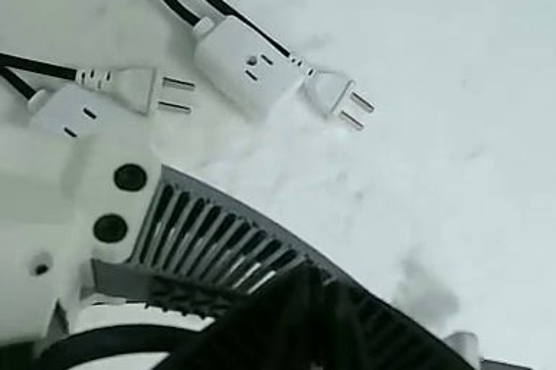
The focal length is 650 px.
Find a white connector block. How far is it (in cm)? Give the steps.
Location: (235, 58)
Opposite edges: (197, 24), (281, 98)
Size in the image = sqrt((281 - 197)^2 + (98 - 24)^2) = 112 px
Actual size: about 4.7 cm
Distance from the camera = focal length * actual size / size in the image = 650 * 4.7 / 112 = 27.3 cm
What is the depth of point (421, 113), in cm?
31.2
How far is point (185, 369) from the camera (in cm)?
9.8
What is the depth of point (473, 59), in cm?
32.3
